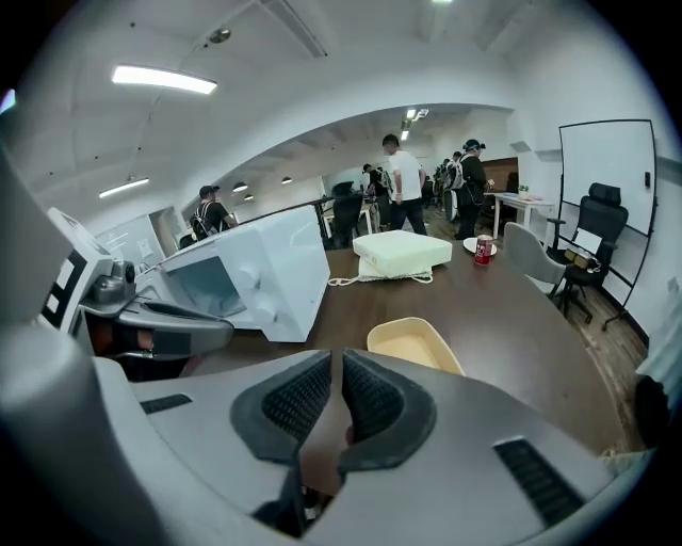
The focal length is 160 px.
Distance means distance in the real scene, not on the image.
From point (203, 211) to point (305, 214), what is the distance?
68.55 inches

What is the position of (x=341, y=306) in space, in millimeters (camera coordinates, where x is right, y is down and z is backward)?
(4, 95, -412)

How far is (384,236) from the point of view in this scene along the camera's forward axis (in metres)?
0.652

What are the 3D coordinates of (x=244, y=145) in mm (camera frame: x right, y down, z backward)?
(-1821, -2384, -2351)

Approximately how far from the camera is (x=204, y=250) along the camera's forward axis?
0.269 meters

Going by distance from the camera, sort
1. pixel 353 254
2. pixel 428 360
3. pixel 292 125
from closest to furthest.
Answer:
pixel 428 360, pixel 353 254, pixel 292 125

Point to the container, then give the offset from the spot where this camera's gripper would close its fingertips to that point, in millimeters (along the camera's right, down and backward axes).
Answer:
(415, 342), offset (144, 79, -156)

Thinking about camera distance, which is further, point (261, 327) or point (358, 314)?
point (358, 314)

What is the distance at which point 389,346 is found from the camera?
270 mm

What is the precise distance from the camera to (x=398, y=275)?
1.449ft

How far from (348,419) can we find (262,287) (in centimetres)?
24.1

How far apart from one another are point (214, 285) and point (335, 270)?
1.565 feet

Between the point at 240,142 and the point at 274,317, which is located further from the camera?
the point at 240,142

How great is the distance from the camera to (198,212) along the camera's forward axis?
1364 mm

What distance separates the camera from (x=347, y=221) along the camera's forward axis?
1.690 m

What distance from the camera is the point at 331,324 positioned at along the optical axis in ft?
1.178

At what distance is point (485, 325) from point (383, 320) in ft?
0.708

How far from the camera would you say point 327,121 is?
1.940 meters
